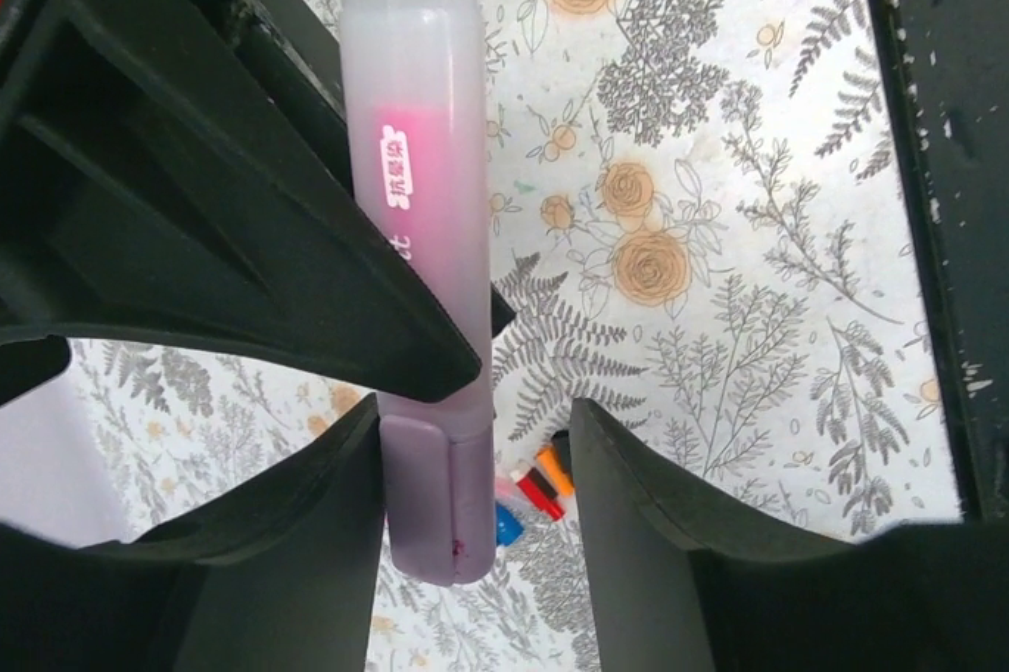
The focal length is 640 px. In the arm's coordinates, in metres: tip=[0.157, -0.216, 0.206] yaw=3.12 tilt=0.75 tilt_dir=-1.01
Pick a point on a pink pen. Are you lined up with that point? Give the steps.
Pink pen: at (410, 24)
Where the gripper would land if lowered straight down: (484, 404)
Offset right in the image ≈ 0.009 m (measured in the arm's xy plane; from this camera angle, the point appears left of the landing spot)
Offset up in the image ≈ 0.075 m
Image right, in the arm's axes = (cos(yaw), sin(yaw)) = (cos(3.12), sin(3.12)) = (-1.000, 0.022)
Image up, in the arm's axes = (-sin(yaw), cos(yaw)) = (-0.022, -1.000)
Move = offset right × image right + offset up × image up = 0.009 × (-1.000, 0.022) + 0.075 × (-0.022, -1.000) = (-0.011, -0.075) m
New position = tip + move = (0.157, -0.216) + (-0.011, -0.075) = (0.146, -0.291) m
Length of the move = √((-0.011)² + (-0.075)²) = 0.076 m
Lined up (within 0.02 m)? 0.076 ≥ 0.02, so no
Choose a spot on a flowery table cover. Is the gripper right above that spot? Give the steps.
Flowery table cover: at (704, 266)
Where the gripper would land if lowered straight down: (484, 404)
Offset right in the image ≈ 0.017 m
Offset up in the image ≈ 0.002 m
Image right, in the arm's axes = (cos(yaw), sin(yaw)) = (cos(3.12), sin(3.12)) = (-1.000, 0.022)
Image up, in the arm's axes = (-sin(yaw), cos(yaw)) = (-0.022, -1.000)
Move = offset right × image right + offset up × image up = 0.017 × (-1.000, 0.022) + 0.002 × (-0.022, -1.000) = (-0.017, -0.002) m
New position = tip + move = (0.157, -0.216) + (-0.017, -0.002) = (0.140, -0.218) m
Length of the move = √((-0.017)² + (-0.002)²) = 0.017 m
Lined up (within 0.02 m)? 0.017 < 0.02, so yes
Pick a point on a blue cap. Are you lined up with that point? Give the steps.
Blue cap: at (510, 528)
Where the gripper would land if lowered straight down: (484, 404)
Offset right in the image ≈ -0.087 m (measured in the arm's xy plane; from this camera angle, the point appears right of the landing spot)
Offset up in the image ≈ -0.175 m
Image right, in the arm's axes = (cos(yaw), sin(yaw)) = (cos(3.12), sin(3.12)) = (-1.000, 0.022)
Image up, in the arm's axes = (-sin(yaw), cos(yaw)) = (-0.022, -1.000)
Move = offset right × image right + offset up × image up = -0.087 × (-1.000, 0.022) + (-0.175) × (-0.022, -1.000) = (0.091, 0.173) m
New position = tip + move = (0.157, -0.216) + (0.091, 0.173) = (0.248, -0.043) m
Length of the move = √(0.091² + 0.173²) = 0.195 m
Lined up (within 0.02 m)? 0.195 ≥ 0.02, so no
